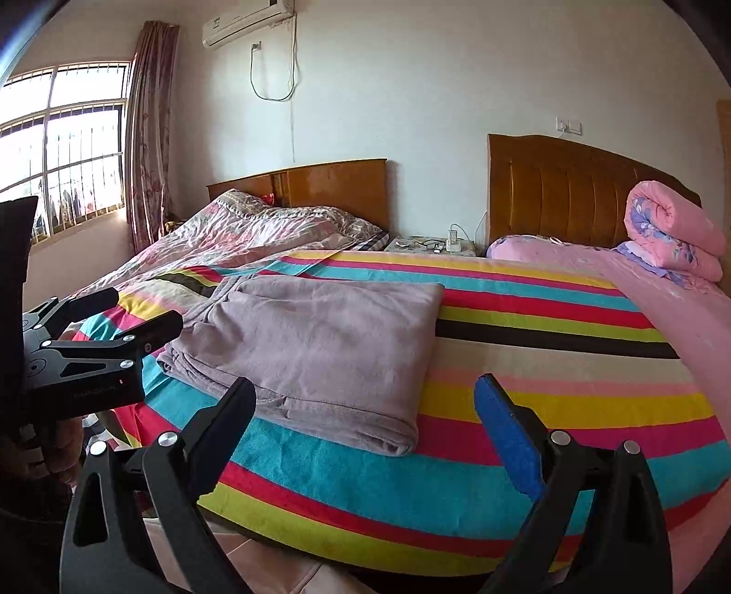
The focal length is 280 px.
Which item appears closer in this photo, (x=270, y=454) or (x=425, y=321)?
(x=270, y=454)

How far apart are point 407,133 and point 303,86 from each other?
808 mm

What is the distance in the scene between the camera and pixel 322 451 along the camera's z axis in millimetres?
203

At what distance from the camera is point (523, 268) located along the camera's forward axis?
21.76 inches

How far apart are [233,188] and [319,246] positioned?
1.144 metres

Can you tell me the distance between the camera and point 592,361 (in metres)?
0.261

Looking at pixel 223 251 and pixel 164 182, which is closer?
pixel 223 251

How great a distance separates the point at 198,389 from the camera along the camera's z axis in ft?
0.875

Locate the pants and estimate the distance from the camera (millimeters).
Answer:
[314,339], 277 millimeters

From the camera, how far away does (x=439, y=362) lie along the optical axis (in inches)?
11.79

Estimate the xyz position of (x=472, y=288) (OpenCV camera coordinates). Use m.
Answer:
(0.187, -0.015, 0.473)

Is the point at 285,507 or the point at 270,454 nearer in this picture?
the point at 285,507

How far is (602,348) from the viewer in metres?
0.278

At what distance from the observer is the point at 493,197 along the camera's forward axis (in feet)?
4.522

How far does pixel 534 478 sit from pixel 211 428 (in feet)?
0.318

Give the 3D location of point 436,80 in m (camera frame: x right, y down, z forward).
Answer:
(0.420, -1.286, 1.283)

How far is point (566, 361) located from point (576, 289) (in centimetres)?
26.4

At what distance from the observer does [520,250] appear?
3.423 ft
